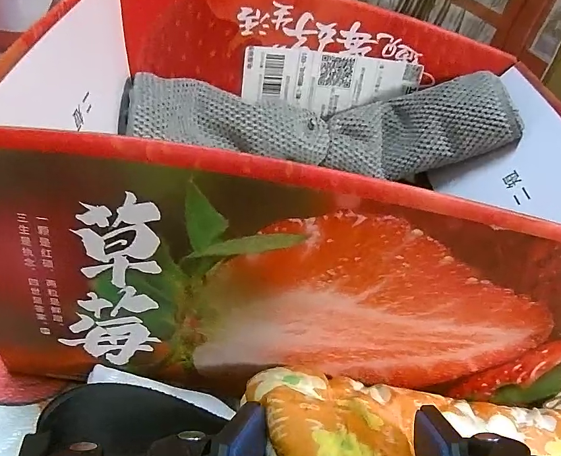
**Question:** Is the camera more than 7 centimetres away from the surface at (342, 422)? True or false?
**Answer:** true

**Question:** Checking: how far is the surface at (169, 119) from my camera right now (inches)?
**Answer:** 12.2 inches

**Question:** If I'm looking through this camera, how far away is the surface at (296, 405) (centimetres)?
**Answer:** 14.4 centimetres

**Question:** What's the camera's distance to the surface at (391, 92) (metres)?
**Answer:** 0.358 metres

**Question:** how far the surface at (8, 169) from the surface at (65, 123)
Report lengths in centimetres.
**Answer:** 9.9 centimetres

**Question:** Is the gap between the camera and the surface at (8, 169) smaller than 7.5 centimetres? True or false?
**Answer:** false

